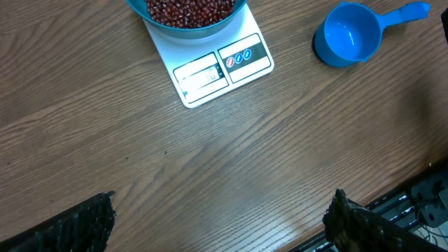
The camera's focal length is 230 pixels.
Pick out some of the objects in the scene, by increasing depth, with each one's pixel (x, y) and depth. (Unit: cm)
1. blue bowl: [204, 31], 26.6 cm
2. white digital kitchen scale: [201, 71], 33.8 cm
3. blue plastic scoop: [351, 33], 36.2 cm

